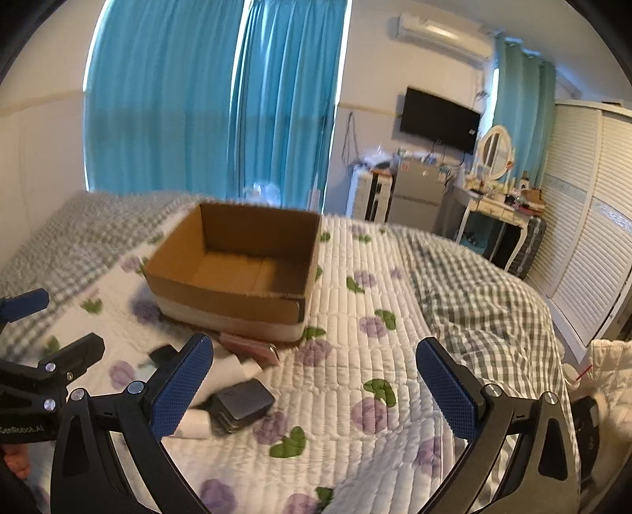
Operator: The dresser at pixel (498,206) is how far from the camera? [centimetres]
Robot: 150.6 cm.
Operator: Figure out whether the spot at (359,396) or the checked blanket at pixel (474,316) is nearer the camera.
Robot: The spot at (359,396).
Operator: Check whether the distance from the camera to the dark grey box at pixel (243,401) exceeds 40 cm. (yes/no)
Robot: No.
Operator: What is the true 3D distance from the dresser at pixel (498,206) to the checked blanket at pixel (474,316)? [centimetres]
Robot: 176.1 cm.
